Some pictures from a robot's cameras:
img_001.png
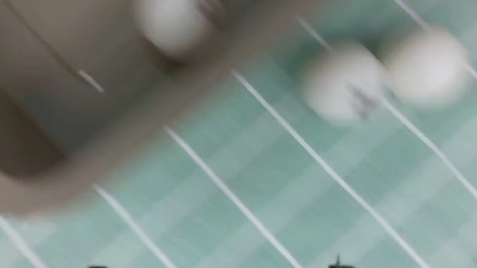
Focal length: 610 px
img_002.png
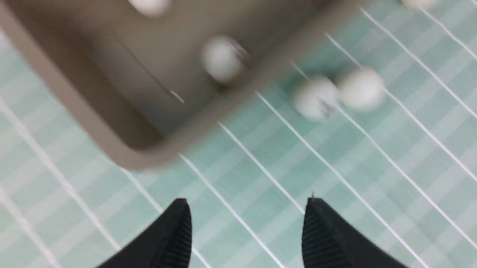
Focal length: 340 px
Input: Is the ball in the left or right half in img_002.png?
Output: right
